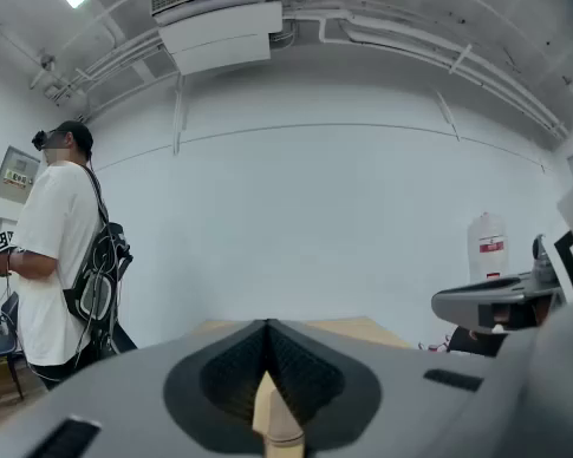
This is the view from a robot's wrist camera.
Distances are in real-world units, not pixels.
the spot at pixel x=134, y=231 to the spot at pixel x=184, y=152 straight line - 28.4 inches.
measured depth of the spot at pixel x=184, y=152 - 46.2 inches.
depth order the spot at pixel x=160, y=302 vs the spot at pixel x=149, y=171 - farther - The spot at pixel x=149, y=171.
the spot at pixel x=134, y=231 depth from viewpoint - 41.2 inches.
